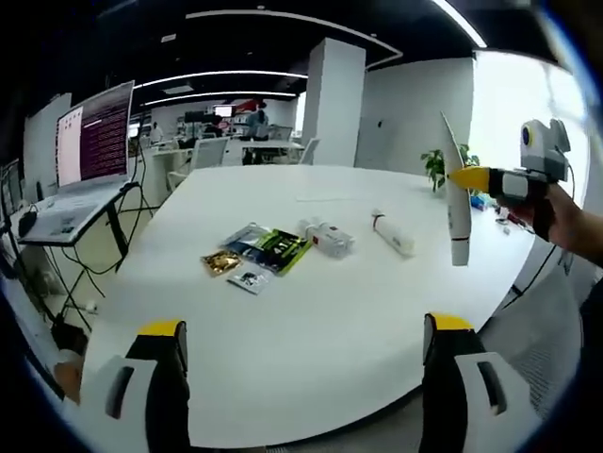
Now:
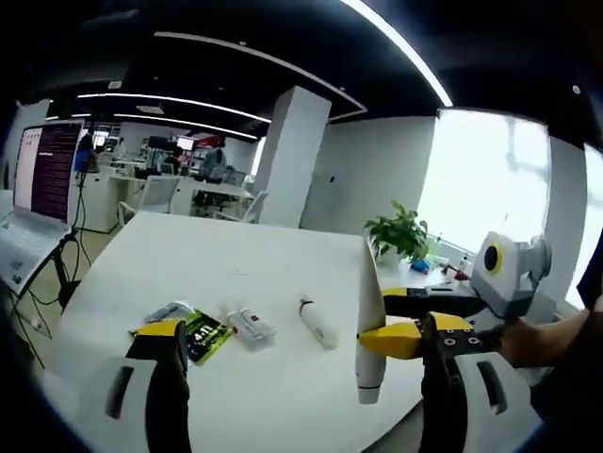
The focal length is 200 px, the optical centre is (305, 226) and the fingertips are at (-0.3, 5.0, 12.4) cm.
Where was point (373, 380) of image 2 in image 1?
[463, 230]
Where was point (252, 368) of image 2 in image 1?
[336, 274]
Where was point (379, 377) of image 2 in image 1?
[467, 227]
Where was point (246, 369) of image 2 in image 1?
[331, 275]
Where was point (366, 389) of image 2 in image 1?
[459, 241]
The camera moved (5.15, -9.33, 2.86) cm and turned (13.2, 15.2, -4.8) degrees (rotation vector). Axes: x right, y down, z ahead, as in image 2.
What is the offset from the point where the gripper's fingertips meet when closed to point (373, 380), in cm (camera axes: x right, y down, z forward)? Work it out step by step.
Same point in image 1: (463, 230)
Lens distortion: too large to triangulate
Depth by eye ≈ 13.8 cm
Right of the camera ≈ 6.4 cm
Down from the camera ≈ 14.5 cm
From the fingertips = (right, down, depth) - fingertips = (6.4, 14.5, 13.8) - (-0.3, 5.0, 12.4) = (6.7, 9.5, 1.4) cm
Between the fingers? no
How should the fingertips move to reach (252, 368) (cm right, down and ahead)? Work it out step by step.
Same point in image 1: (336, 274)
Lens distortion: too large to triangulate
Depth by eye ≈ 27.7 cm
Right of the camera ≈ -9.4 cm
Down from the camera ≈ 25.0 cm
From the fingertips = (right, down, depth) - fingertips = (-9.4, 25.0, 27.7) - (-0.3, 5.0, 12.4) = (-9.1, 20.0, 15.3) cm
Between the fingers? no
